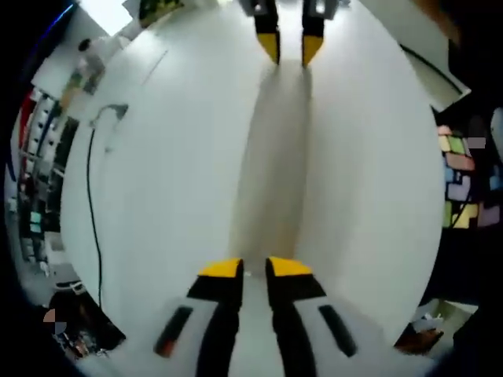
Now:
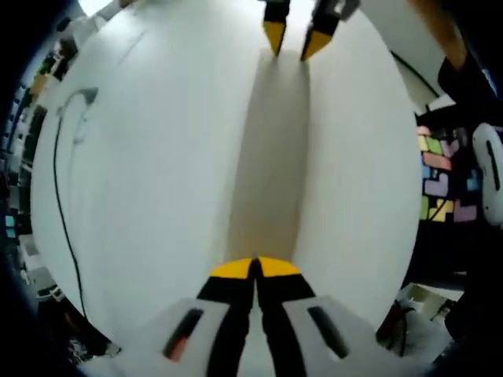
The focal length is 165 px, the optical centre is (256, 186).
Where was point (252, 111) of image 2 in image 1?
[258, 119]
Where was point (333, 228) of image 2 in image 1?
[339, 230]
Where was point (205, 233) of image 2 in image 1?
[214, 229]
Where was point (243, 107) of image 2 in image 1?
[250, 116]
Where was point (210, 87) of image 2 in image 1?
[222, 100]
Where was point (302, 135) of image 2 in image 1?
[305, 137]
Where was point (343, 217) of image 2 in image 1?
[350, 218]
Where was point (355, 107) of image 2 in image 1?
[361, 106]
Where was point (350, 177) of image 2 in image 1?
[357, 177]
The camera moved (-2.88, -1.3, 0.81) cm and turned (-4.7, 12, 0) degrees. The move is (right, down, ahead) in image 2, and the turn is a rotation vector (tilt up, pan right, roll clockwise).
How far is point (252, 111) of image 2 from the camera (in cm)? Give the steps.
In image 1: (258, 119)
Lens distortion: small
Without the rotation = (258, 119) rotated by (4.7, -12, 0) degrees = (222, 101)
Shift in x = 222 - 252 = -30 px
Pixels from centre = 222 - 256 = -34 px
Depth = (focal length · move right - pixels from centre · move ahead) / shift = (165 · (-2.88) - (-34) · 0.81) / (-30) = (-475.2 - (-27.54)) / (-30) = -447.66 / (-30) = 14.9 cm
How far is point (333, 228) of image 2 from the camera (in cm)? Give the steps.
In image 1: (339, 230)
Lens distortion: too large to triangulate
Estimated depth ≈ 15.0 cm
